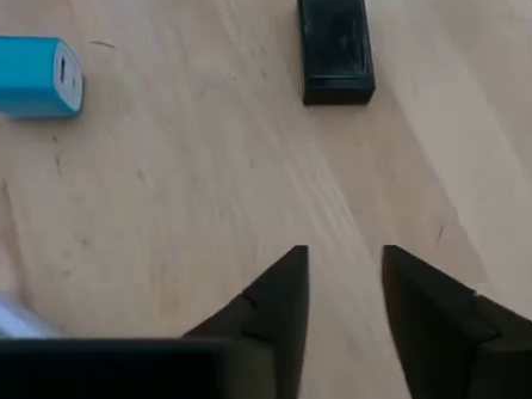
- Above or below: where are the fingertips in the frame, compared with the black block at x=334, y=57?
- Below
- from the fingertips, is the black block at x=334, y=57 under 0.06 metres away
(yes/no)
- No
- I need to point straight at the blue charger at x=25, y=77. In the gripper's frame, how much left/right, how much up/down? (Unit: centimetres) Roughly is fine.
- Left 13 centimetres and up 5 centimetres
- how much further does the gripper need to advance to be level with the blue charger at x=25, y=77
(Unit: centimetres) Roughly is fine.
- 7 centimetres
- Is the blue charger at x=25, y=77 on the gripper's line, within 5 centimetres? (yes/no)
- No
